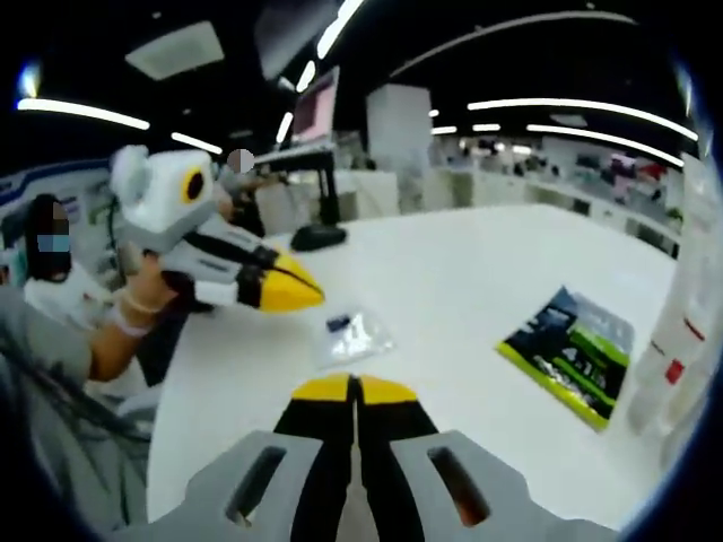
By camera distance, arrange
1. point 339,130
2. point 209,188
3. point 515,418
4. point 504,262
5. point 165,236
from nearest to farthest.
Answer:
point 515,418, point 165,236, point 209,188, point 504,262, point 339,130

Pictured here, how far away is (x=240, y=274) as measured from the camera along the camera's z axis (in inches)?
6.45

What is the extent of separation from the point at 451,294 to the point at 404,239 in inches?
7.03

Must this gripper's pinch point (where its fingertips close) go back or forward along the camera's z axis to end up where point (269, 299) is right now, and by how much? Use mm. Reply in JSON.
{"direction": "forward", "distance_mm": 41}

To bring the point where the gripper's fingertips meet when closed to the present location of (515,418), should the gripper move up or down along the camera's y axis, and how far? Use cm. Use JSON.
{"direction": "down", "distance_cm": 4.0}

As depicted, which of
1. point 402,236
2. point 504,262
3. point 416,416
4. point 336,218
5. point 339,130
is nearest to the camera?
point 416,416

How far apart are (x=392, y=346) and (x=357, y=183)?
6.191ft

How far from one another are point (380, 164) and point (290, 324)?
4372mm

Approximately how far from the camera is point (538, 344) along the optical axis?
0.155 metres

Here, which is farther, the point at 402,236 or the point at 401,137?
the point at 401,137

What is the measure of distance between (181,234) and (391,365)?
193 millimetres

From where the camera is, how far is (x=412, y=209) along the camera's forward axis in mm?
3605

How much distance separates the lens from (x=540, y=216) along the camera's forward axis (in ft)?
1.857

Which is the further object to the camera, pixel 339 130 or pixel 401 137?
pixel 339 130

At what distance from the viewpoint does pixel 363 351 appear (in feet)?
0.597

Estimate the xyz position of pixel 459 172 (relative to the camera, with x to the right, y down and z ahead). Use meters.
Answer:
(1.427, -1.380, 2.979)

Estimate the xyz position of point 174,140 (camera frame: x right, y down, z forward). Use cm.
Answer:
(-370.4, -260.7, 323.0)

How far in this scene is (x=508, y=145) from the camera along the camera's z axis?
363.6 centimetres

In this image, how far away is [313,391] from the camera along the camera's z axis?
91 mm

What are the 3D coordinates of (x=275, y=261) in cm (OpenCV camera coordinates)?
(-6.9, -0.7, 19.0)

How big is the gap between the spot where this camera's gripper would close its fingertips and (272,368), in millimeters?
90

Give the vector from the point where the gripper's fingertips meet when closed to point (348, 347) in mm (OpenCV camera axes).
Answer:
(-19, 8, 60)

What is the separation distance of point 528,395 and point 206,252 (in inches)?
10.74

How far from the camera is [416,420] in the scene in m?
0.070

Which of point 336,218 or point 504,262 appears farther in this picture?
point 336,218

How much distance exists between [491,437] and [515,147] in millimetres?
5278

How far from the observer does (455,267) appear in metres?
0.301
